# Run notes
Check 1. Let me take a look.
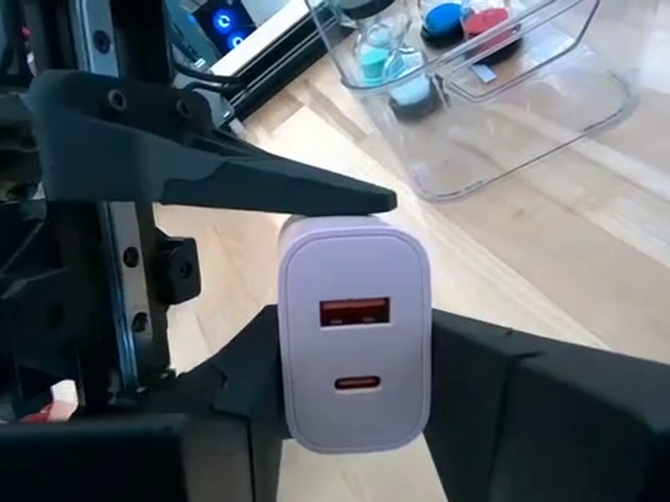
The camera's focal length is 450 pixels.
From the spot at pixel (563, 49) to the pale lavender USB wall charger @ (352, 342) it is 34 cm.
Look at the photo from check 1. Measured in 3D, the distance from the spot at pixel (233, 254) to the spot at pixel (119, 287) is 25 cm.
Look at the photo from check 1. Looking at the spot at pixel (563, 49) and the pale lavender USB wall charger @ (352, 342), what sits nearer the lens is the pale lavender USB wall charger @ (352, 342).
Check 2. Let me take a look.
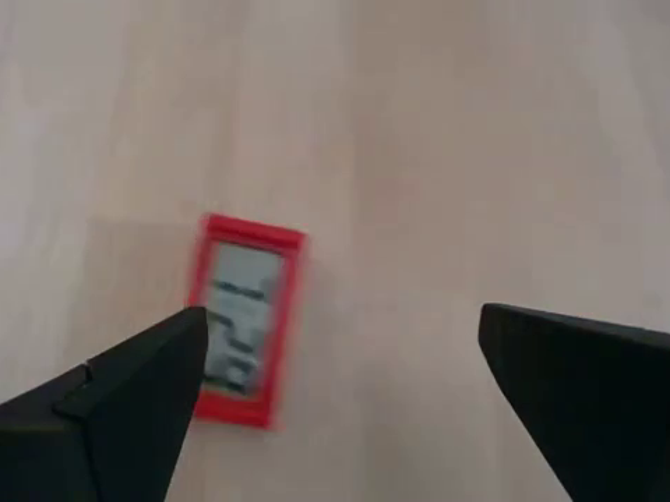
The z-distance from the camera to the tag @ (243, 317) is 14 cm.
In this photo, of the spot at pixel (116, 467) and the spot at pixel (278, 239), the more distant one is the spot at pixel (278, 239).
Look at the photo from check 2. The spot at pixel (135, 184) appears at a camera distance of 16 cm.
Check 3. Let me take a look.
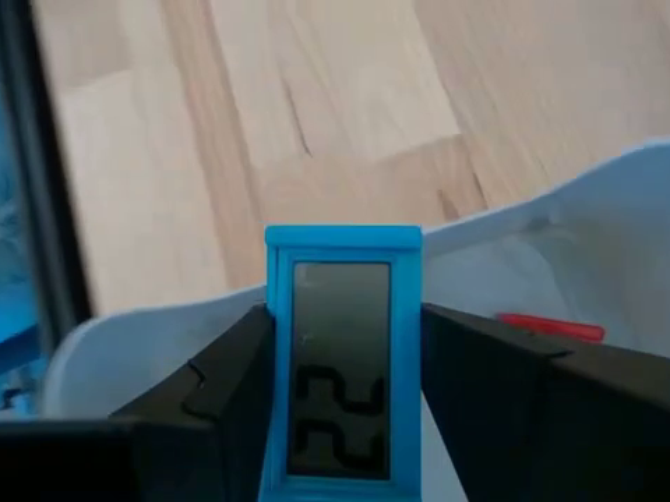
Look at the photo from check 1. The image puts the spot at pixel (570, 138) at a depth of 29 cm.
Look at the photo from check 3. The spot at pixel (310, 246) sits 10 cm from the camera.
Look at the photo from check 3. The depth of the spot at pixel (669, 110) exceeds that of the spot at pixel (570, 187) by 6 cm.
